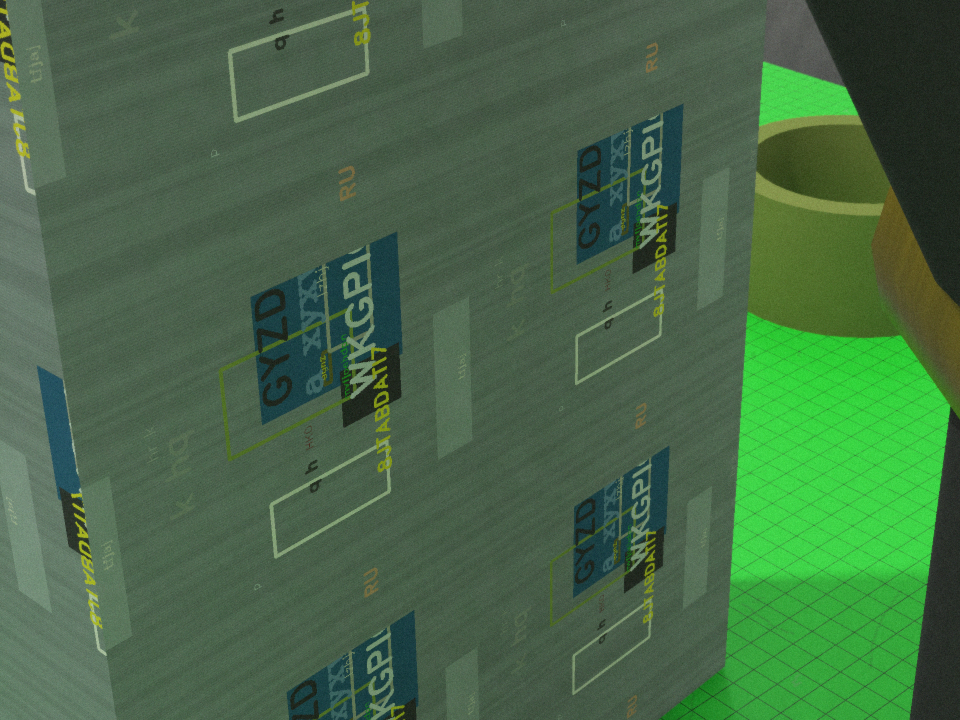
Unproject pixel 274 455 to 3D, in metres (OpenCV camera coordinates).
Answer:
(-0.036, 0.017, 0.309)

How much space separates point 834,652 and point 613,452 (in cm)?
12.0

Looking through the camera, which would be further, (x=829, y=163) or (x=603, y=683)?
(x=829, y=163)

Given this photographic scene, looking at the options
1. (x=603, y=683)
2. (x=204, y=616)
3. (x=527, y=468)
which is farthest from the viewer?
(x=603, y=683)

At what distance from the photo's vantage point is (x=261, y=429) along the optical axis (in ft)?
0.999

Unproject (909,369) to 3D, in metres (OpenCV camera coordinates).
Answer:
(0.149, 0.003, 0.607)

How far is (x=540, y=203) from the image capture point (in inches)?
13.47

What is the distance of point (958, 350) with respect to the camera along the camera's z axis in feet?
0.841

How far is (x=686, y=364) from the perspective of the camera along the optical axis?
15.83 inches

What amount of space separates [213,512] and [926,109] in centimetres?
14.0

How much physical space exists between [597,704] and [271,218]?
0.182m

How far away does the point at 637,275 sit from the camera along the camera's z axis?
37.5 cm

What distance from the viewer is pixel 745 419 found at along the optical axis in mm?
579

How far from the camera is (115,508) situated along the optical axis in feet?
0.935

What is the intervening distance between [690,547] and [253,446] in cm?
16.0

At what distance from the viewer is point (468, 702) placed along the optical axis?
1.249ft

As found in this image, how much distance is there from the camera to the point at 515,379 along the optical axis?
35.5 centimetres

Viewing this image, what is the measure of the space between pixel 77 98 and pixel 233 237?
0.041m

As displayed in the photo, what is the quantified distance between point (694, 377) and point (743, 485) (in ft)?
0.479

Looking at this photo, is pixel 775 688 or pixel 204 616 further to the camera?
pixel 775 688

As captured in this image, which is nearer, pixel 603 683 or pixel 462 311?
pixel 462 311

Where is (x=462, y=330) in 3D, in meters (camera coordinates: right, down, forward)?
(-0.003, -0.006, 0.337)

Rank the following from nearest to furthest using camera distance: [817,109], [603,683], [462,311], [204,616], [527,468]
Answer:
[204,616]
[462,311]
[527,468]
[603,683]
[817,109]
